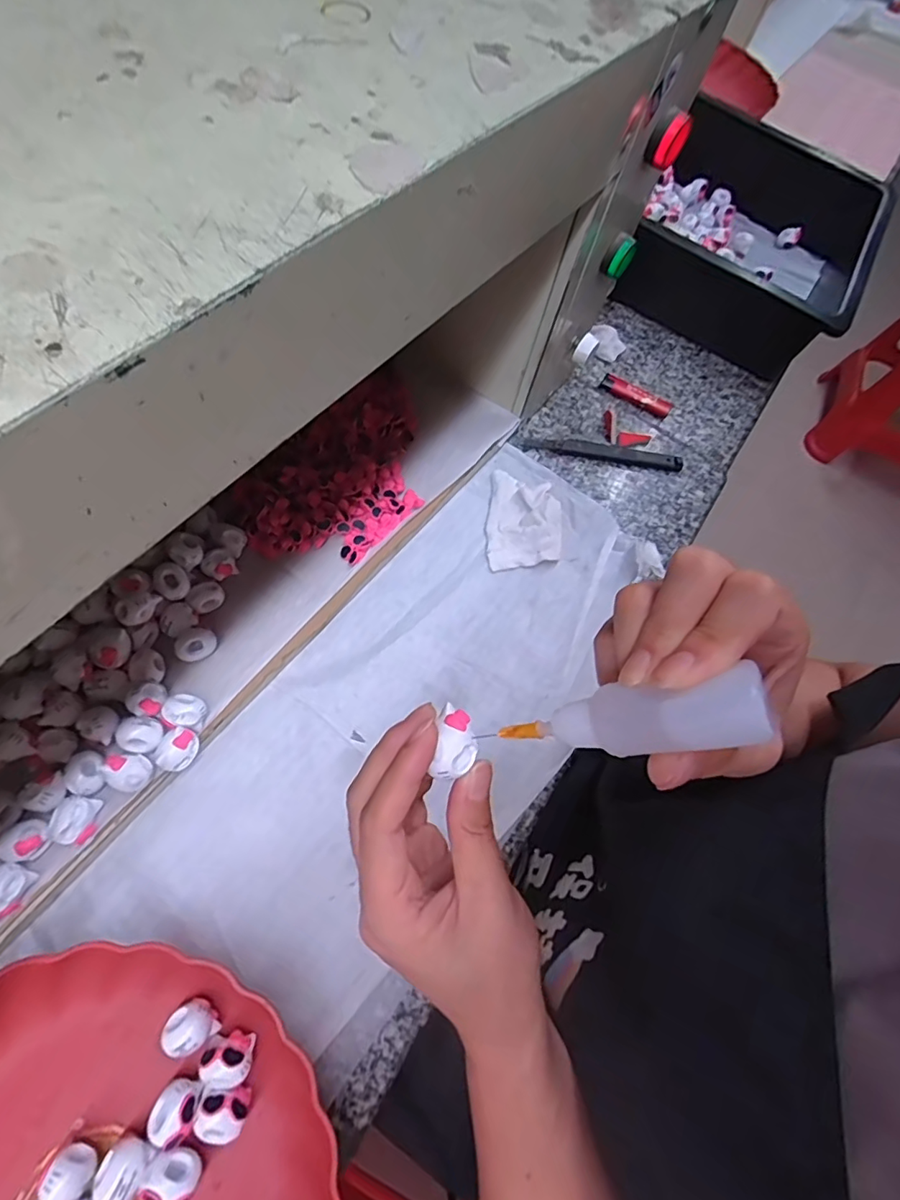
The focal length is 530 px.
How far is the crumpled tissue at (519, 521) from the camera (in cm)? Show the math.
Edges: (500, 470), (500, 571)
True span ≈ 8.7 cm
Span in the image = 571 - 470 = 101 px
Distance = focal length × true span / span in the image = 530 × 8.7 / 101 = 45.7 cm
